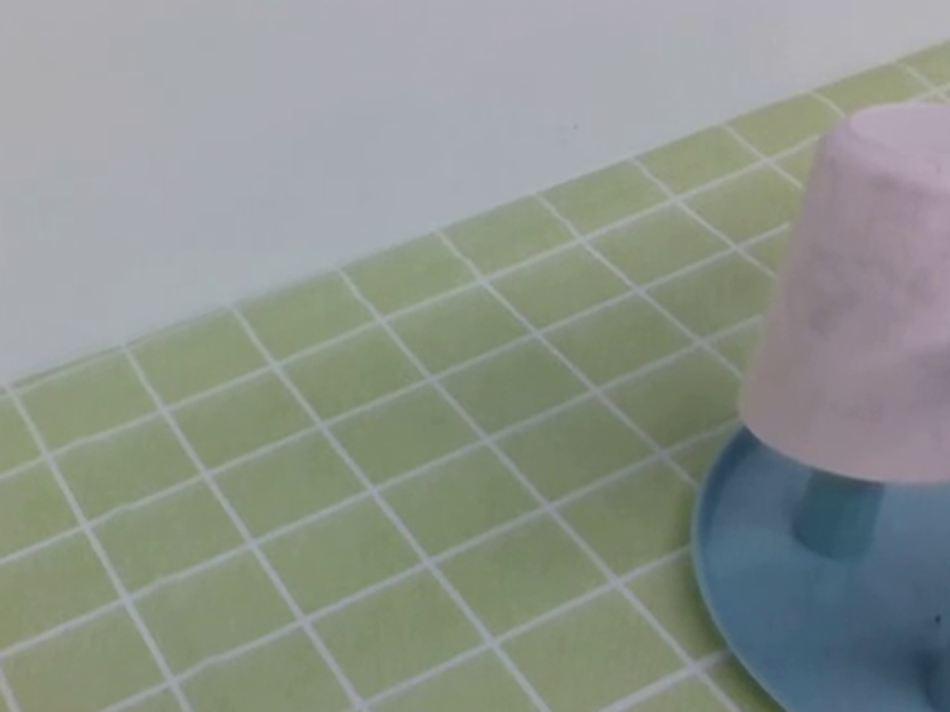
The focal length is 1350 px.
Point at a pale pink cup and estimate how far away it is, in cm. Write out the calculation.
Position in the image: (888, 366)
Opposite edges: (867, 478), (934, 106)
Size in pixels = √((934 - 867)² + (478 - 106)²) = 378 px
Real size ≈ 11.0 cm
Distance from the camera = focal length × real size / size in pixels = 1350 × 11.0 / 378 = 39.3 cm
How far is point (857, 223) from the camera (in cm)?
38.9
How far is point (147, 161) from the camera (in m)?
0.58
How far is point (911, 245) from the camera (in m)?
0.38
